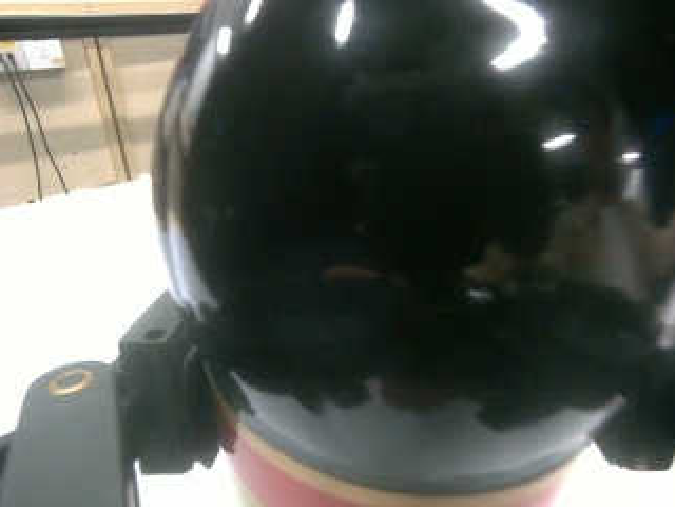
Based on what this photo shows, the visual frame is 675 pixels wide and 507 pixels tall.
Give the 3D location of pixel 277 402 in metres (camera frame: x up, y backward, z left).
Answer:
(-0.021, -0.064, 0.008)

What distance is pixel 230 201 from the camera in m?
0.054

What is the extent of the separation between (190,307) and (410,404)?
3.3 centimetres

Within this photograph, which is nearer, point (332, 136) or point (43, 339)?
point (332, 136)

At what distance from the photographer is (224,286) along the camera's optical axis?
5.8 cm

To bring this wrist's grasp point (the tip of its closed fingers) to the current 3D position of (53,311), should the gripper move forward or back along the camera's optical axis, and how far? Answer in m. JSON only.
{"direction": "forward", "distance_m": 0.160}

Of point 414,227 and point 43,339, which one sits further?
point 43,339

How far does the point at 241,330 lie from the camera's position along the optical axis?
6.0 cm

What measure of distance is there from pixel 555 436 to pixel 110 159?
1536 millimetres

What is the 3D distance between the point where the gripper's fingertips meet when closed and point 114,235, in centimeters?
29.7

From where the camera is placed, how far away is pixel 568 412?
0.060 meters

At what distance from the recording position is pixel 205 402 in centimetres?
8.1

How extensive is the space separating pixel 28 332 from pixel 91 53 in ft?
4.018

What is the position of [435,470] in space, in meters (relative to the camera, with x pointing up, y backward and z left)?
(-0.031, -0.065, -0.014)

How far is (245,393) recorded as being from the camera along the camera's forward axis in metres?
0.067

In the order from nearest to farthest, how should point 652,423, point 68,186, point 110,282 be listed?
point 652,423 < point 110,282 < point 68,186

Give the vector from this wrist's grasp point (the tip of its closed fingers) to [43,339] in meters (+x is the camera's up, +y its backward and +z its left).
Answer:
(-0.040, -0.140, 0.174)

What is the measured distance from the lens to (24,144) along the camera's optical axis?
3.953 feet

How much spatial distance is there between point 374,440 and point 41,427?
0.139ft

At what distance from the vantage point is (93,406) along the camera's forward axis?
0.062m

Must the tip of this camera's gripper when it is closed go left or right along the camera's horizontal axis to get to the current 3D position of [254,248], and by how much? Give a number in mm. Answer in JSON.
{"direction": "left", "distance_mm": 21}

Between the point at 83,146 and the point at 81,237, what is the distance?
1150 millimetres

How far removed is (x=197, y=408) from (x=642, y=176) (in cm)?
7.4

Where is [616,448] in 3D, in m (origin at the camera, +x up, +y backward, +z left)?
(-0.033, -0.076, -0.047)

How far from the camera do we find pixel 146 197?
43.1cm

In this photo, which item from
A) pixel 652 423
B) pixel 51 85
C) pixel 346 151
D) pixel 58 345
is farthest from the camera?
pixel 51 85
